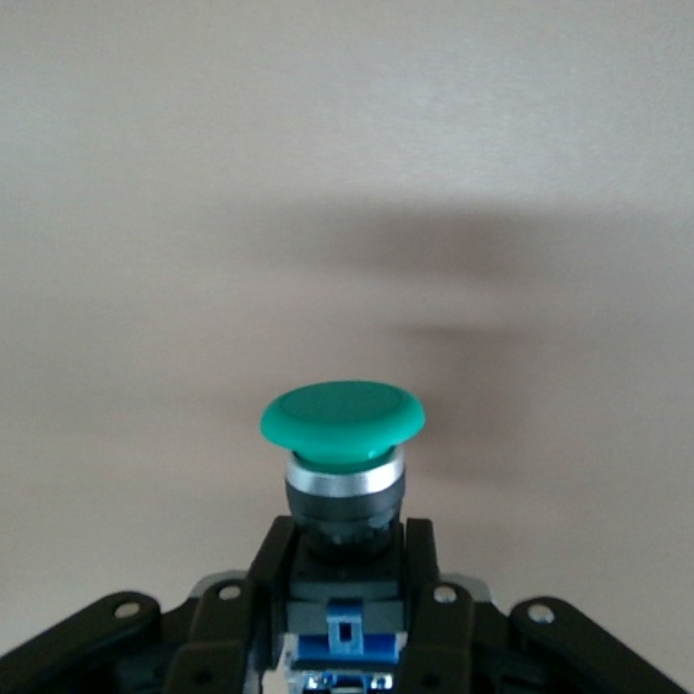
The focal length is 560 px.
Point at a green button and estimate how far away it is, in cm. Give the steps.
Position in the image: (341, 425)
Endpoints: (264, 433), (424, 420)
Span in the image = sqrt((424 - 264)**2 + (433 - 420)**2) = 161 px
Real span ~ 3.7 cm
Distance = focal length * real span / span in the image = 560 * 3.7 / 161 = 12.9 cm
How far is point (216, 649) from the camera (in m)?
0.094
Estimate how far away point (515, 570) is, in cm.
31.9
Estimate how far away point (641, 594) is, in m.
0.313
